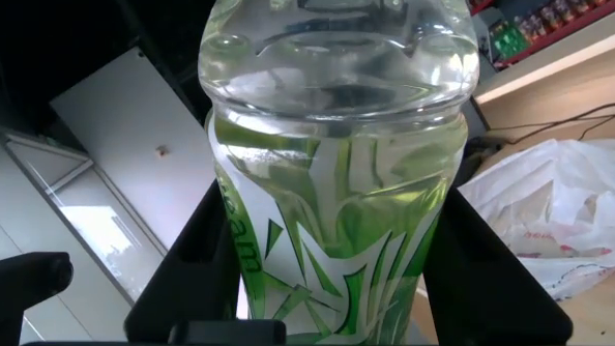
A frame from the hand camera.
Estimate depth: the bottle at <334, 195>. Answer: 0.074m
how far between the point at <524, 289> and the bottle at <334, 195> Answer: 0.046m
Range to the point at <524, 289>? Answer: 0.074m
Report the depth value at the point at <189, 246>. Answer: 0.086m
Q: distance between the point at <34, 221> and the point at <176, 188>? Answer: 1.144m
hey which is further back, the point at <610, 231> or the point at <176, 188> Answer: the point at <176, 188>
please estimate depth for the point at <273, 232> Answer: 0.080m
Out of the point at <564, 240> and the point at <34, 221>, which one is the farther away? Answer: the point at <34, 221>
